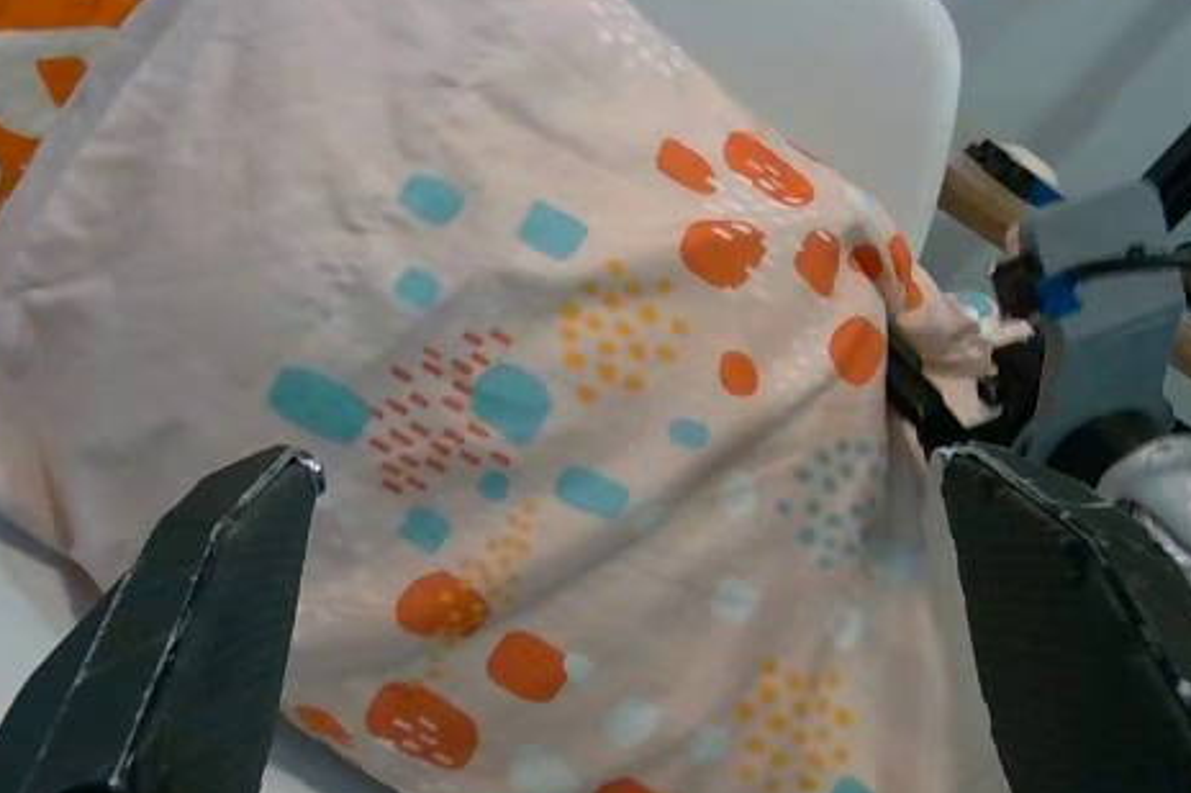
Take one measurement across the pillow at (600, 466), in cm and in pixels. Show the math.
Physical size ≈ 31.0 cm
Edges: (380, 775), (816, 165)
Apparent size = √((816 - 380)² + (775 - 165)²) = 750 px
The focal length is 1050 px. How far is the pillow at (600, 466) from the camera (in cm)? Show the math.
Distance from the camera = focal length · physical size / apparent size = 1050 · 31.0 / 750 = 43.4 cm
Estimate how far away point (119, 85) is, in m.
0.44
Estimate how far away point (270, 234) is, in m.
0.40
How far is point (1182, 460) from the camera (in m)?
0.38
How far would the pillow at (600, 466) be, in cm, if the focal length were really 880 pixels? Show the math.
Distance from the camera = focal length · physical size / apparent size = 880 · 31.0 / 750 = 36.4 cm
